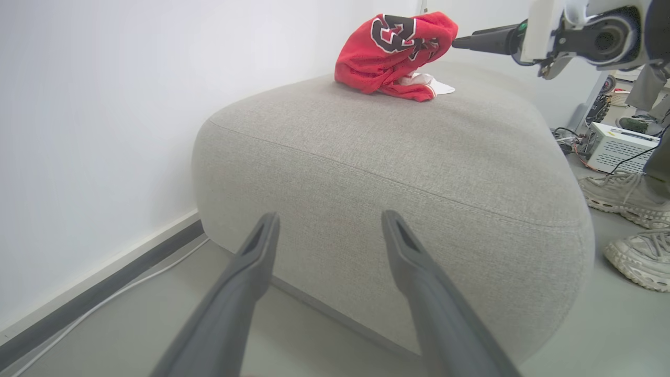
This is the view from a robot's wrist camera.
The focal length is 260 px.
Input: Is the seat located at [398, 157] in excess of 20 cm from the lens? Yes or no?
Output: yes
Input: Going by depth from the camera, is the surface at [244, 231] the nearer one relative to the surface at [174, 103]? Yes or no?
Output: yes
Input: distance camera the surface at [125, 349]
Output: approximately 39.9 cm
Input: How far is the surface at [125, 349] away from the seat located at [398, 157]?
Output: approximately 52.2 cm
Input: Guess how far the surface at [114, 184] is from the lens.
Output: approximately 44.2 cm
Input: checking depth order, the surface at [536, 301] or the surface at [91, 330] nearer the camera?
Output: the surface at [536, 301]
